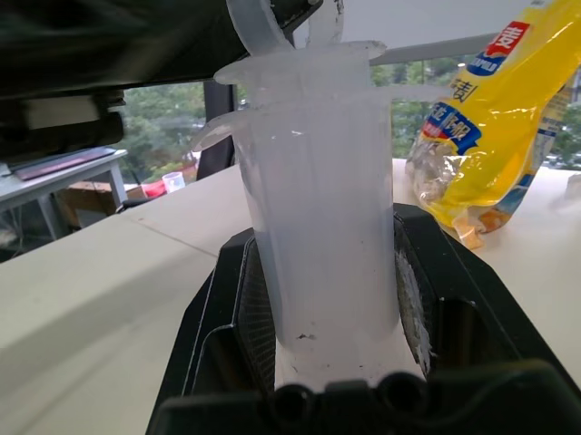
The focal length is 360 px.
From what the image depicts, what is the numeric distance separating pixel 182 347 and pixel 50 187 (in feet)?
3.637

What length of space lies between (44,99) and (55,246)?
17.06 inches

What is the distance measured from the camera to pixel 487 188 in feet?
1.042

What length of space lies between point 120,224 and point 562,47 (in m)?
0.526

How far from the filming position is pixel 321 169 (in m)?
0.073

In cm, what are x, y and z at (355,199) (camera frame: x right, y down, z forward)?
(1.5, -0.4, 7.5)

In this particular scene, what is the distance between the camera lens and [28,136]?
86mm

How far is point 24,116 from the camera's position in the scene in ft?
0.276

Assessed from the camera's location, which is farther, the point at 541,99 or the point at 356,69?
the point at 541,99

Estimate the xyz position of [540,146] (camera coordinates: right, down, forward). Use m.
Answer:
(0.223, -0.062, 0.308)

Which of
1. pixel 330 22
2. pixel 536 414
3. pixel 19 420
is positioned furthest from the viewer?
pixel 19 420

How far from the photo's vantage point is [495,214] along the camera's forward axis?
1.097 feet

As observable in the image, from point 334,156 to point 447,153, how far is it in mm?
310

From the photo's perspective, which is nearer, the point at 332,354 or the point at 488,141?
the point at 332,354

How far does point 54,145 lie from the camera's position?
9.1cm

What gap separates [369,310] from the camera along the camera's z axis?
8.2 cm

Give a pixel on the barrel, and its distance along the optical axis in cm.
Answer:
[317,208], 7.5 cm

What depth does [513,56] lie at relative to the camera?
0.312 metres
